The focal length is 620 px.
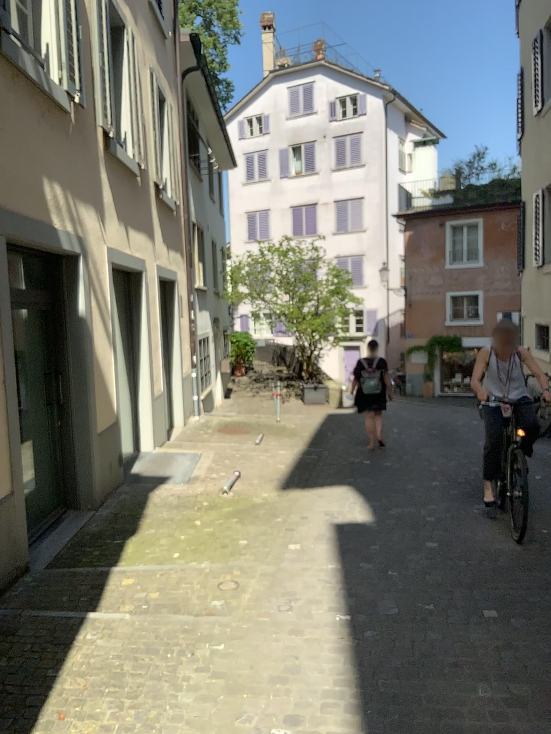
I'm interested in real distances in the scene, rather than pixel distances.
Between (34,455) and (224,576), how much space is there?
1821 millimetres

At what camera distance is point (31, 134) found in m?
4.72

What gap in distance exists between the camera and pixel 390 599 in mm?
3590

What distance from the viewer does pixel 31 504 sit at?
4754mm

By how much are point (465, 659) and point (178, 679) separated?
1.32 metres

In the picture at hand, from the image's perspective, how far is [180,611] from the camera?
3.55m

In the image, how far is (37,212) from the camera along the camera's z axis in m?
4.76

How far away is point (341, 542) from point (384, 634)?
5.22ft

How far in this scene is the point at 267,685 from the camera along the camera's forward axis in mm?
2699

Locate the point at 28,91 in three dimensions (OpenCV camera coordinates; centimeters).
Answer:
(-189, -208, 471)

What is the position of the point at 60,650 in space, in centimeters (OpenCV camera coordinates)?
(-105, 139, 299)

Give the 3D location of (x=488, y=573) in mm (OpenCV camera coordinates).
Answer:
(1356, 1340, 3973)

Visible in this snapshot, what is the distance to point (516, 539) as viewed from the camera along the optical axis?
4656 mm

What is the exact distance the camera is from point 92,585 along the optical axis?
3.99 metres

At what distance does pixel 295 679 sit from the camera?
274 centimetres
